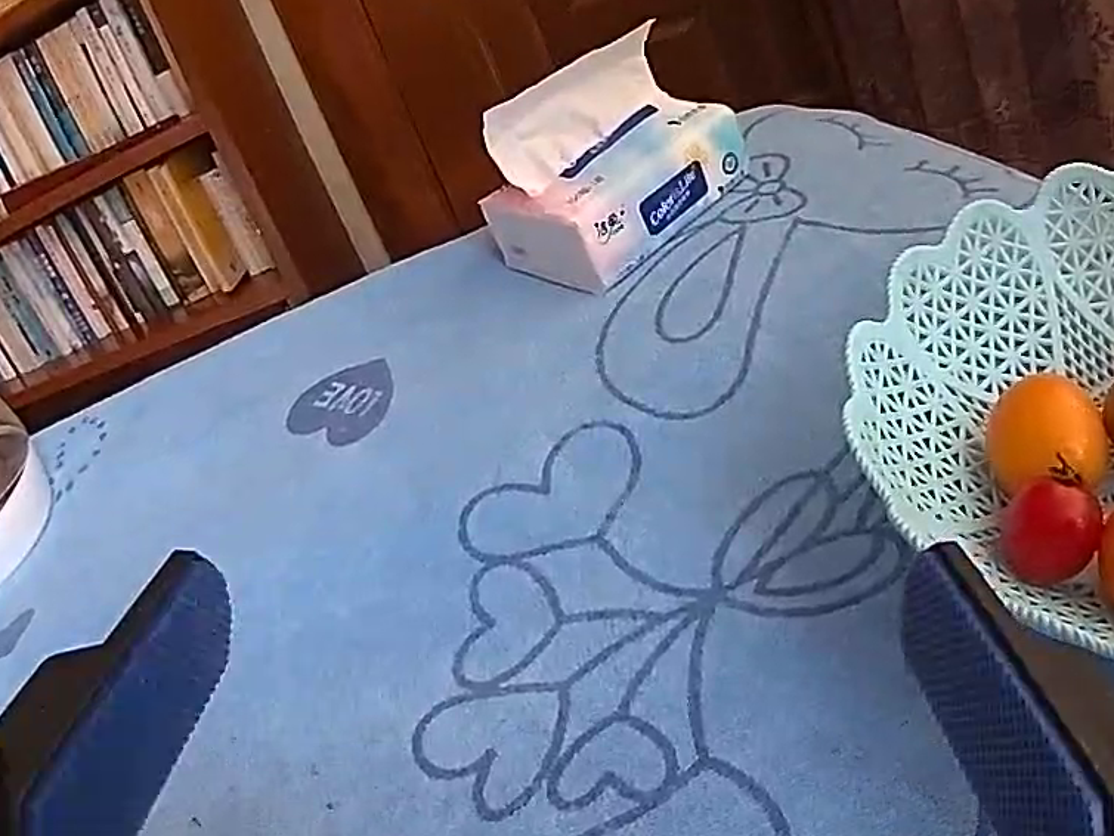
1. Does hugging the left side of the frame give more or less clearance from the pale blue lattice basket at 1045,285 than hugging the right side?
more
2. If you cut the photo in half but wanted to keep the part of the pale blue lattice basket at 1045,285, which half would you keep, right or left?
right
